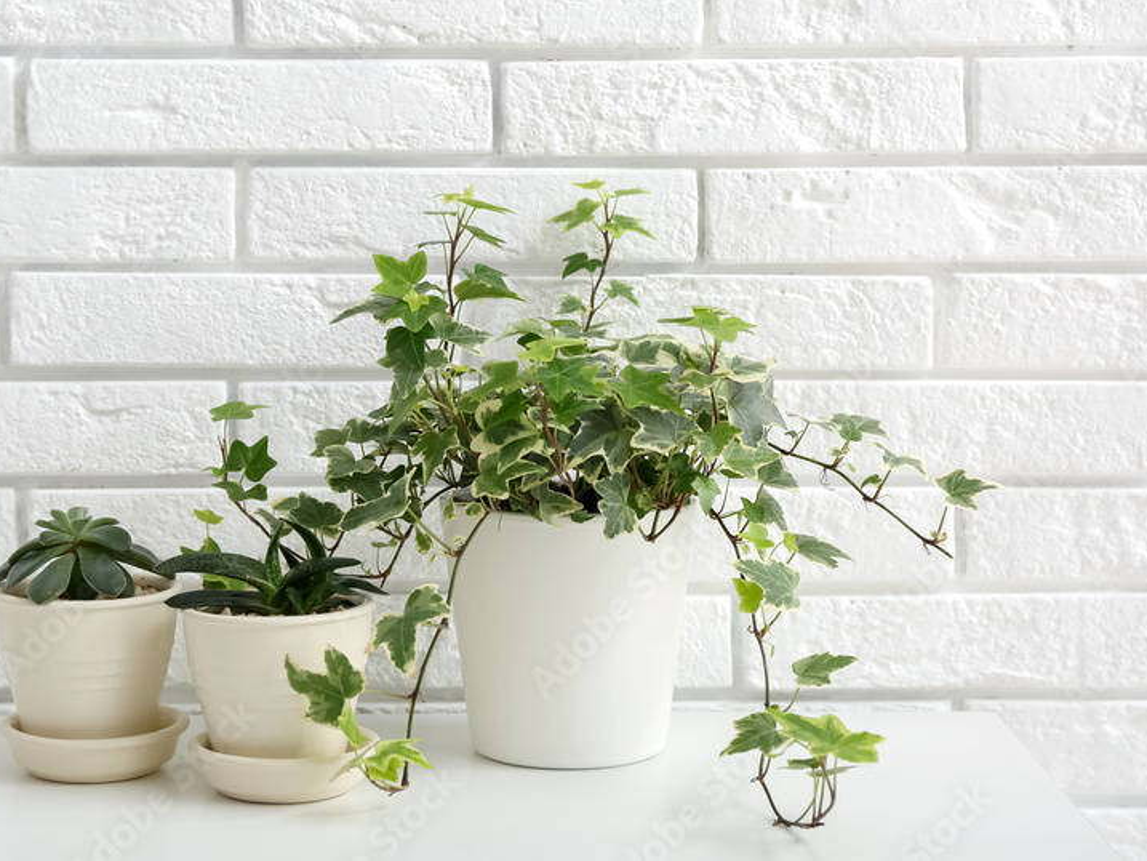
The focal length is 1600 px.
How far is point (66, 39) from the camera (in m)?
0.818
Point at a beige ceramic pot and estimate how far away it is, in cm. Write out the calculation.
Pixel: (264, 677)
Opposite edges: (202, 704), (370, 632)
Span in pixels = √((370 - 202)² + (704 - 632)²) = 183 px
Actual span ≈ 7.9 cm
Depth = focal length · actual span / span in pixels = 1600 · 7.9 / 183 = 69.1 cm
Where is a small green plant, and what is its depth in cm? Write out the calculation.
Pixel: (272, 578)
Opposite edges: (160, 573), (379, 588)
Span in pixels = √((379 - 160)² + (588 - 573)²) = 220 px
Actual span ≈ 9.7 cm
Depth = focal length · actual span / span in pixels = 1600 · 9.7 / 220 = 70.5 cm
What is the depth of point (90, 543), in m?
0.715
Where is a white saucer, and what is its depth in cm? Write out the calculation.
Pixel: (274, 775)
Opposite edges: (199, 765), (362, 781)
Span in pixels = √((362 - 199)² + (781 - 765)²) = 164 px
Actual span ≈ 7.1 cm
Depth = focal length · actual span / span in pixels = 1600 · 7.1 / 164 = 69.3 cm
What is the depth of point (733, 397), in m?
0.690
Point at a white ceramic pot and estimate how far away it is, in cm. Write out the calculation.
Pixel: (568, 642)
Opposite edges: (559, 767), (578, 524)
Span in pixels = √((578 - 559)² + (767 - 524)²) = 244 px
Actual span ≈ 10.9 cm
Depth = focal length · actual span / span in pixels = 1600 · 10.9 / 244 = 71.5 cm
